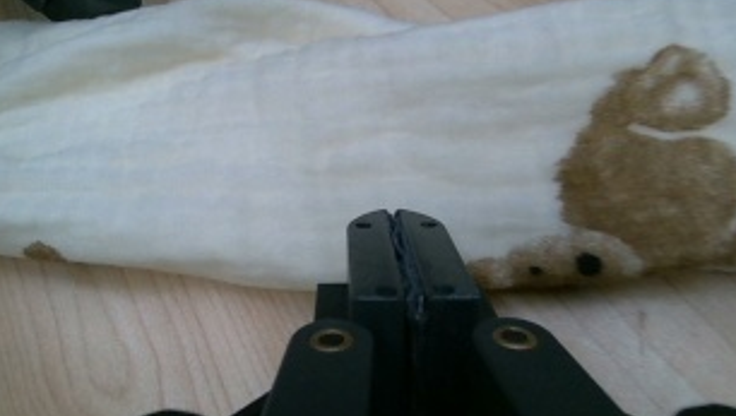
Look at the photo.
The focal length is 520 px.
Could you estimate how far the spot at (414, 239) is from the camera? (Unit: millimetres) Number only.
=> 88
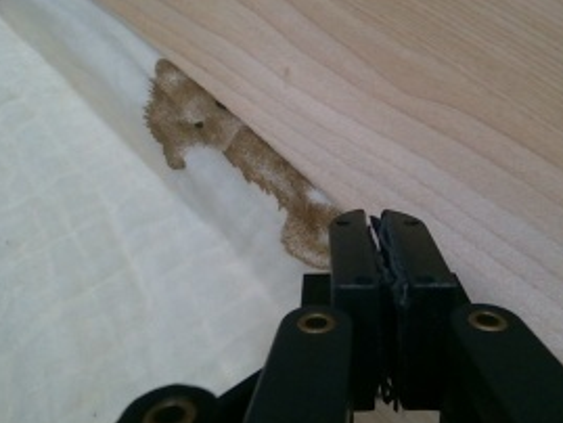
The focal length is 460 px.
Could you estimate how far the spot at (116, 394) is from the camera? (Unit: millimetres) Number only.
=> 122
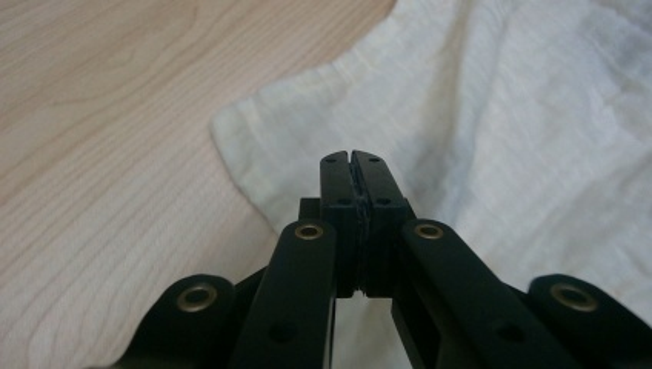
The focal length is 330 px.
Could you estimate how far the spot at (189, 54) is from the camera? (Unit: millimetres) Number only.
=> 154
